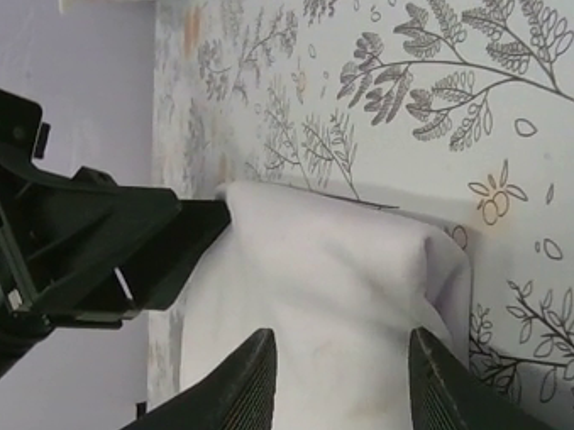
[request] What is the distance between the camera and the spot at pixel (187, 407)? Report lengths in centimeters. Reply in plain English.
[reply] Measured from the camera, the spot at pixel (187, 407) is 9.7 cm away.
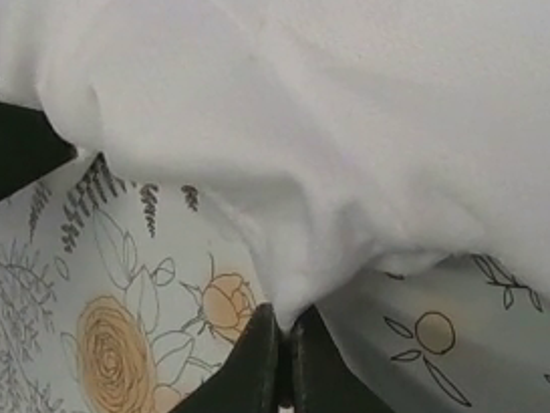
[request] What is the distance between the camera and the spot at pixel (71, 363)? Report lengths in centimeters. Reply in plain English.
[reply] Measured from the camera, the spot at pixel (71, 363) is 24.1 cm away.
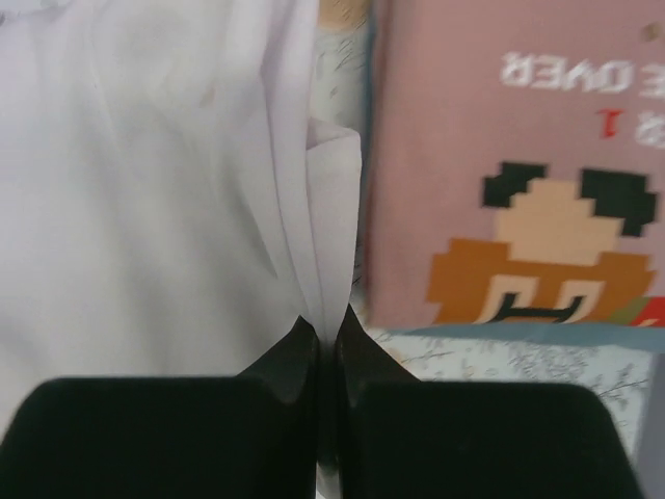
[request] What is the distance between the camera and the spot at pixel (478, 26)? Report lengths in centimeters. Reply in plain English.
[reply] Measured from the camera, the spot at pixel (478, 26) is 16.3 cm away.
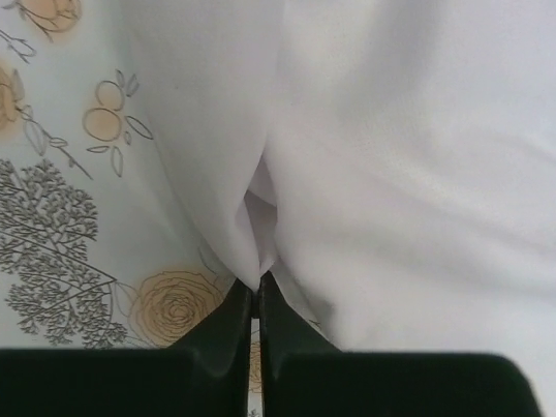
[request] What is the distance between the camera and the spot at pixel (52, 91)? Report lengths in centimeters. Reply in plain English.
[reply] Measured from the camera, the spot at pixel (52, 91) is 13.2 cm away.
